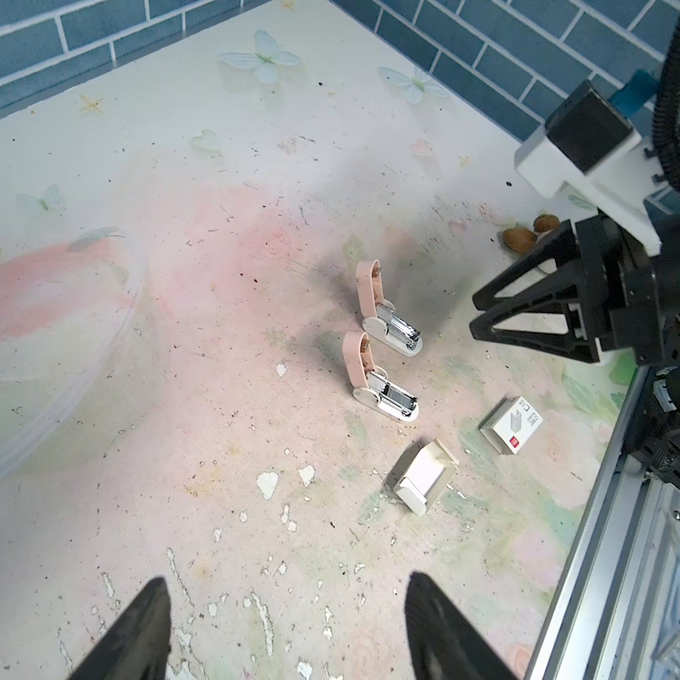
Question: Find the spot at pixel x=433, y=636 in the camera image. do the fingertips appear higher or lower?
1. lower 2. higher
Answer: 2

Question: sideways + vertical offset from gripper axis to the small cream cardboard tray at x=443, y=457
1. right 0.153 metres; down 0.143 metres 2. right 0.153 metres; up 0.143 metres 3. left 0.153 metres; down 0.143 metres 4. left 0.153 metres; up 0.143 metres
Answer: 1

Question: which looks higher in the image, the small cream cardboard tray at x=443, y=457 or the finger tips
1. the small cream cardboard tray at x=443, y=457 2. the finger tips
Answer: 1

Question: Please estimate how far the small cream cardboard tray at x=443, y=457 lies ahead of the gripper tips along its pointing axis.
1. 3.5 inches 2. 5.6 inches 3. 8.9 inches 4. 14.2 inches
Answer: 3

